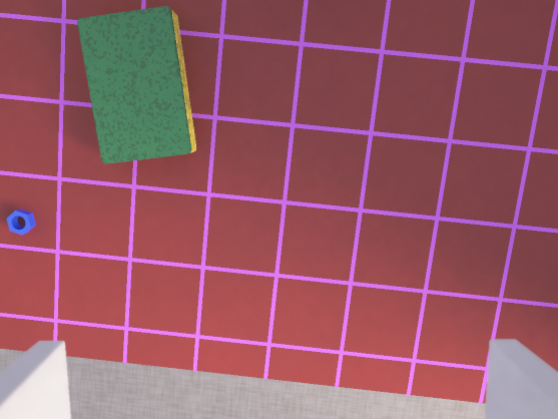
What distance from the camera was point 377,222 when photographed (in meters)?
0.383

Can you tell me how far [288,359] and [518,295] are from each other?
0.580 feet

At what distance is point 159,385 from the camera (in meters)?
1.174

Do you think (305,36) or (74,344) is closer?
(305,36)

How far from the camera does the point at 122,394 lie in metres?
1.179

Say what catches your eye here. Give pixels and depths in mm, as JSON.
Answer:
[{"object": "nut", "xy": [15, 225], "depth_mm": 383}, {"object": "sponge", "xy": [137, 84], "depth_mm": 344}]

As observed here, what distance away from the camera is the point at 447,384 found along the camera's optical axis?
40.3cm

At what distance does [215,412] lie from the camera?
3.879 ft

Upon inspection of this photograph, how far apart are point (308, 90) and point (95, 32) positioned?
0.145 meters

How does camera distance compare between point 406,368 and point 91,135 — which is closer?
point 91,135

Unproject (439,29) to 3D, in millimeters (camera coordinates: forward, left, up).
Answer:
(360, -108, 121)

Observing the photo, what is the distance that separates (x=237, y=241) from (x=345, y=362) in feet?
0.407

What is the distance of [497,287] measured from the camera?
390mm

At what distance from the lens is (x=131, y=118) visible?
34.8cm

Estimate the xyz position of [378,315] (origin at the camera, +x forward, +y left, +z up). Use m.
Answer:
(0.395, -0.074, -0.079)

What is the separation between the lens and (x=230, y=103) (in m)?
0.370

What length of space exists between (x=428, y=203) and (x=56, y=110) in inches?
10.79

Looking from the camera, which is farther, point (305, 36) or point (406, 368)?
point (406, 368)
